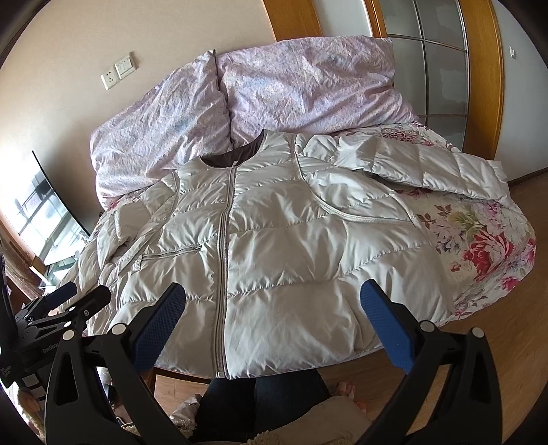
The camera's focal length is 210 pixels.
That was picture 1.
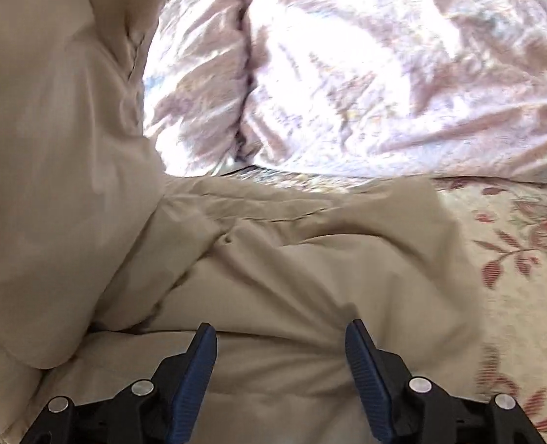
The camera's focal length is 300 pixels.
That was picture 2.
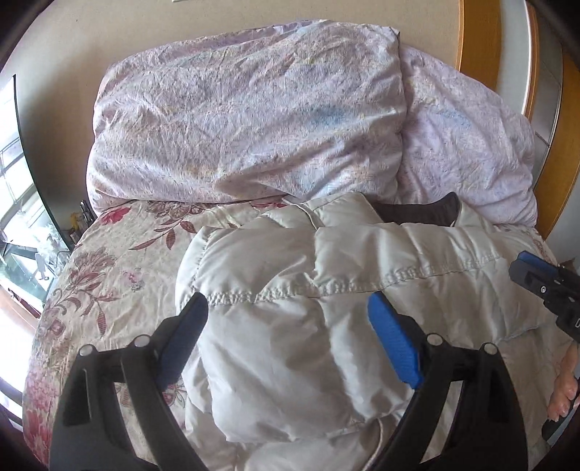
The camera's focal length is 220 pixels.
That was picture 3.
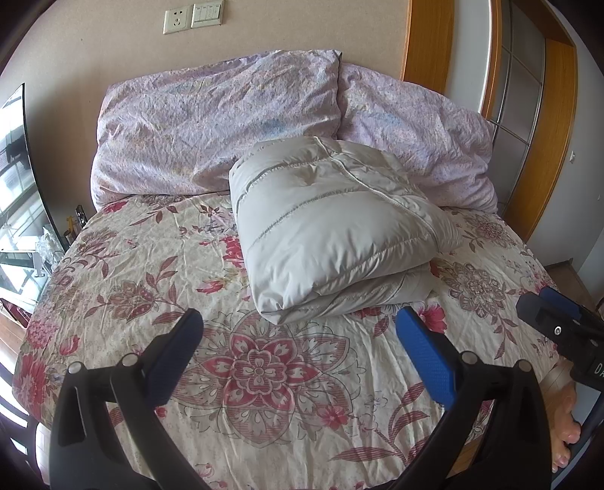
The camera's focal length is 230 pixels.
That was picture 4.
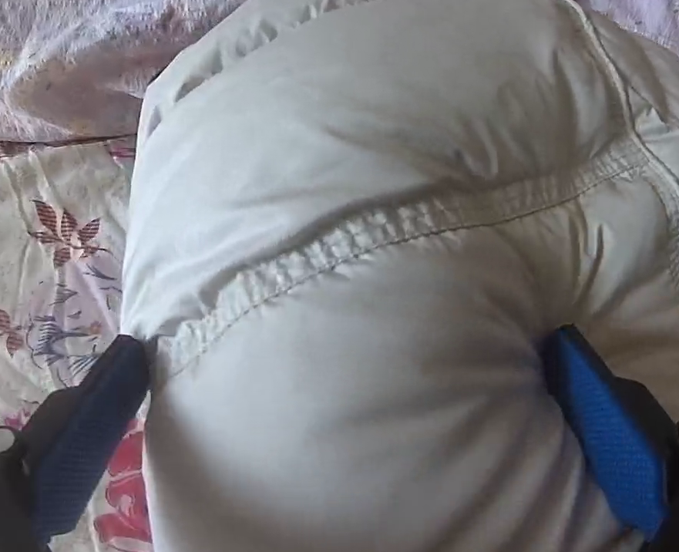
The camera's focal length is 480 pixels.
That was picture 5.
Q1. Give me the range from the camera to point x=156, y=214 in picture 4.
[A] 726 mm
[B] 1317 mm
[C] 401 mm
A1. [C] 401 mm

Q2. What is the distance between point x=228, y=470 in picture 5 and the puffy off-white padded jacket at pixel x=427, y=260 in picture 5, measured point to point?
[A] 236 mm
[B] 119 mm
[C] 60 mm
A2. [C] 60 mm

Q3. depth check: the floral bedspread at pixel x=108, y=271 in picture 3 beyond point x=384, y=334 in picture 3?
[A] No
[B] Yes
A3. [B] Yes

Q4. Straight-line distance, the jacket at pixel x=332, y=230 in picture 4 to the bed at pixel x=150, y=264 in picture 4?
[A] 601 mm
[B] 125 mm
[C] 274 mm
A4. [C] 274 mm

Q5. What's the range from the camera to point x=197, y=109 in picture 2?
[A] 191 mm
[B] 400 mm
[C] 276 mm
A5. [B] 400 mm

